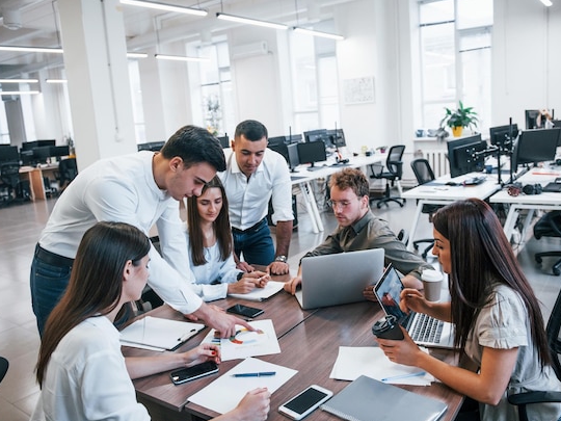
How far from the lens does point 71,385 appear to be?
115 centimetres

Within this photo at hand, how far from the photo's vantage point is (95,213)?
1833 millimetres

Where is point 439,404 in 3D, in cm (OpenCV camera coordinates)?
(42, 51, 129)

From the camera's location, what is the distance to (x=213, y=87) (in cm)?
1222

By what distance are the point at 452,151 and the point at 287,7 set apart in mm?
5997

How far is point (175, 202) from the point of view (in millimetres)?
2168

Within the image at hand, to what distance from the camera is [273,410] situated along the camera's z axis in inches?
52.1

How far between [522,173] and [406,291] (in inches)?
177

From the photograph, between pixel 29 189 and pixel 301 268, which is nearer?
pixel 301 268

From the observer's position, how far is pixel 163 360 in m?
1.59

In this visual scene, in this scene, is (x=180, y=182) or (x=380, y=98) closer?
(x=180, y=182)

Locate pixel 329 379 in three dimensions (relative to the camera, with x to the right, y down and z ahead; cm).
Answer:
(15, 50, 146)

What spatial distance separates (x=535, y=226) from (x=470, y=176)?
1350 mm

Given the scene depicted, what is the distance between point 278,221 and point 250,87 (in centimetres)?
811

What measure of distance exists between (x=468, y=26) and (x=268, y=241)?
6.91 meters

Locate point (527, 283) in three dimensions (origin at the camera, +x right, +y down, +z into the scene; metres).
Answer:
(0.73, 0.21, 1.44)

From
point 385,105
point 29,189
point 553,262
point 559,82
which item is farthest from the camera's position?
point 29,189

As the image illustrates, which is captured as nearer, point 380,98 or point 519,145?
point 519,145

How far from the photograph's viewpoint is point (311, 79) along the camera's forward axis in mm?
10493

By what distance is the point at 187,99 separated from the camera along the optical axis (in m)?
12.3

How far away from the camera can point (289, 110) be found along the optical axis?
10.5 metres

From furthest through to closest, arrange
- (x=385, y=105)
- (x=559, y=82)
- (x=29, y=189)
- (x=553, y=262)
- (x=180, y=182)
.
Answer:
(x=29, y=189) → (x=385, y=105) → (x=559, y=82) → (x=553, y=262) → (x=180, y=182)

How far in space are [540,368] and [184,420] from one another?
1095 mm
